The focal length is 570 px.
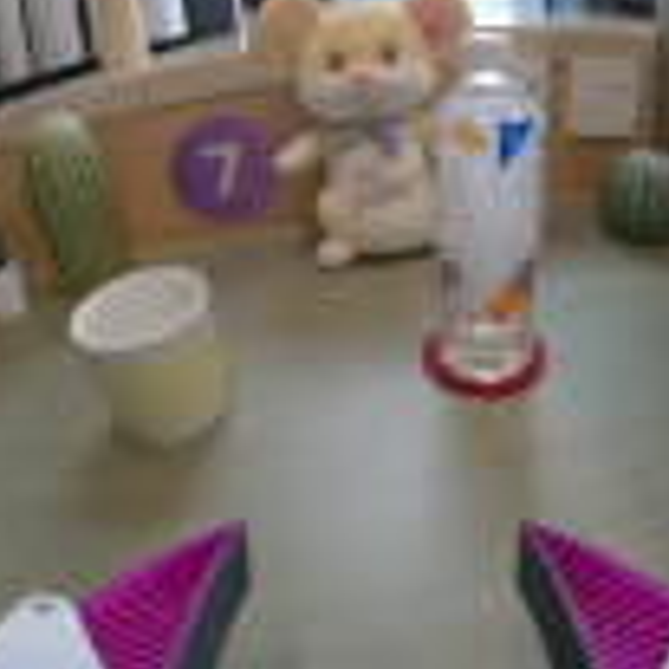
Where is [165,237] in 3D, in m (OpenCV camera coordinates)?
(-0.188, -0.106, 0.604)

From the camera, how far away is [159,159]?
55.4 centimetres

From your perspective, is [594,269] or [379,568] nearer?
[379,568]

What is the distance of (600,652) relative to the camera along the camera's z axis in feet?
0.282

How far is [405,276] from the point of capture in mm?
502

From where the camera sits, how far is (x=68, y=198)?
482mm

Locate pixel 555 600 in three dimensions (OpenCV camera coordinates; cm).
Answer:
(4.9, 6.1, 11.1)

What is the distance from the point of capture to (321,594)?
25.7 cm

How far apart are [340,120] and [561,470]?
335mm

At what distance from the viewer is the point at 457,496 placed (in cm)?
29.7

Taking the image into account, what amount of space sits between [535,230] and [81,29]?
77.5 centimetres

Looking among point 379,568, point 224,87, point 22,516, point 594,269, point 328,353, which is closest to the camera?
point 379,568

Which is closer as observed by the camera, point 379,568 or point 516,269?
point 379,568

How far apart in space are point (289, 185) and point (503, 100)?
34.4cm

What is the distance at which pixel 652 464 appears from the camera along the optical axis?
28.9cm

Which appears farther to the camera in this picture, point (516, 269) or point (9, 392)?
point (9, 392)

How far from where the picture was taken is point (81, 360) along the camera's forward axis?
0.451 metres

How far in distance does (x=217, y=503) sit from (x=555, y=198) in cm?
50.6

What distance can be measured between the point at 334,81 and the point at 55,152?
0.864 feet

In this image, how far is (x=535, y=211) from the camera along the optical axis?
0.995 ft

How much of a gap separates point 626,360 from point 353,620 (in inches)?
10.35

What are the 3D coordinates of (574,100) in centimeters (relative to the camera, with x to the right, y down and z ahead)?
(25.9, -25.4, 54.2)

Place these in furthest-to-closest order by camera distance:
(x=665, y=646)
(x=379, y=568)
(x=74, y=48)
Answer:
(x=74, y=48)
(x=379, y=568)
(x=665, y=646)
